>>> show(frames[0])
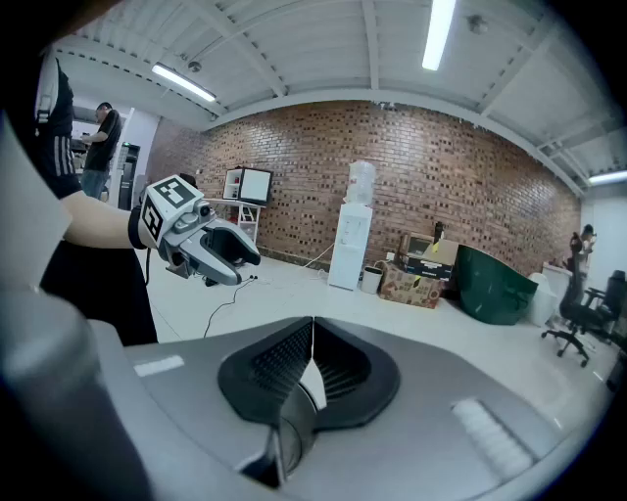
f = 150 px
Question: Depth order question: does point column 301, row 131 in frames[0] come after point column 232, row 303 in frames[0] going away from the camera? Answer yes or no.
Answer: Yes.

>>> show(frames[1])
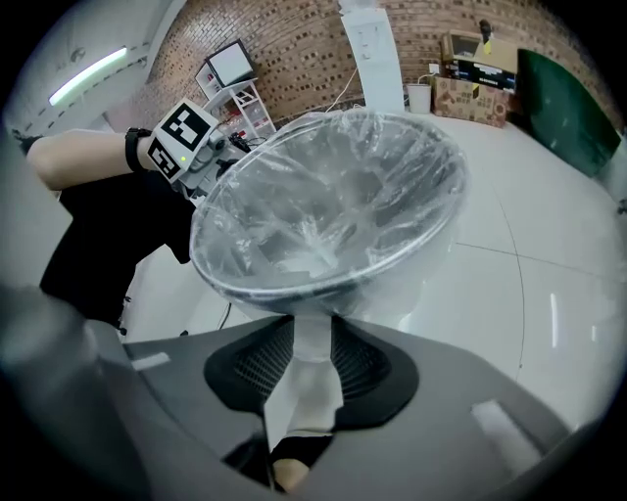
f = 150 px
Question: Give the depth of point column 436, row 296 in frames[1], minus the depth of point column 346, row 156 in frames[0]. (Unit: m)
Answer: -1.43 m.

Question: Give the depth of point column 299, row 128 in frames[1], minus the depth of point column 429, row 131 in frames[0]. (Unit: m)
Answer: -1.10 m.

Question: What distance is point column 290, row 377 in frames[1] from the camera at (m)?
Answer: Around 0.27 m.

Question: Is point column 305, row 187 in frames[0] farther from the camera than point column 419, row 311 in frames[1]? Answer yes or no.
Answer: Yes.

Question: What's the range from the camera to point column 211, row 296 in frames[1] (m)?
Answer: Around 0.47 m.

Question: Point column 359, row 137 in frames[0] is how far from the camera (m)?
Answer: Around 1.60 m.

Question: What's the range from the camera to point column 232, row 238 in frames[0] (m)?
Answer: Around 0.24 m.

